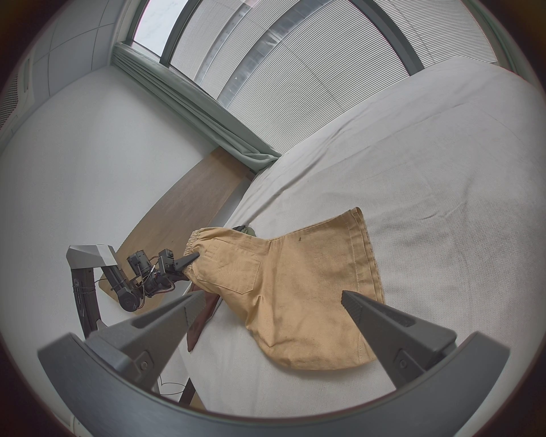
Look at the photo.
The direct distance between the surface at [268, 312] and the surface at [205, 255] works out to 18.9cm.
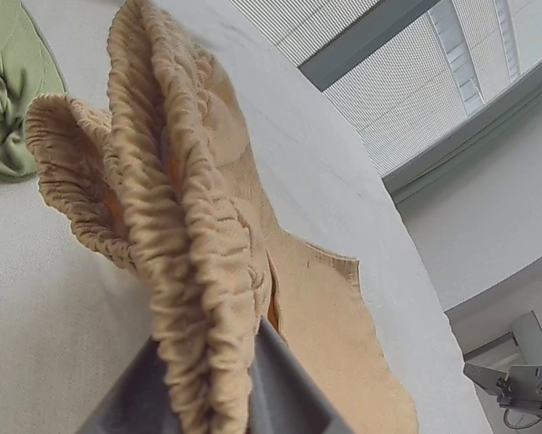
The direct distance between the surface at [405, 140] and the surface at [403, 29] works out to 77.0cm.
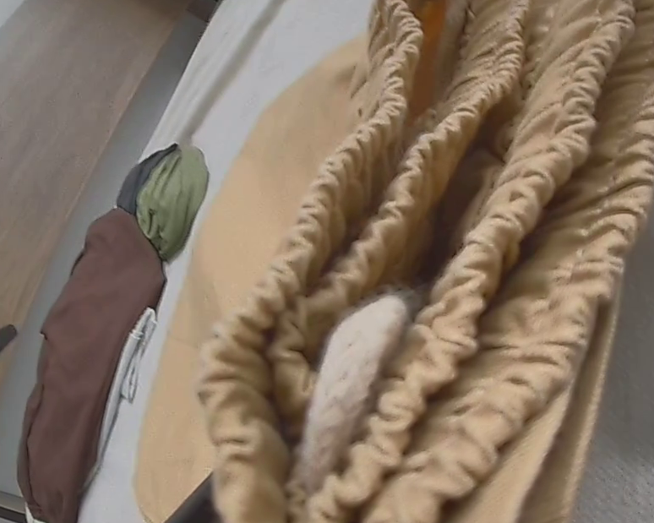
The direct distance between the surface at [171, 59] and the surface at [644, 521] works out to 129.8cm.
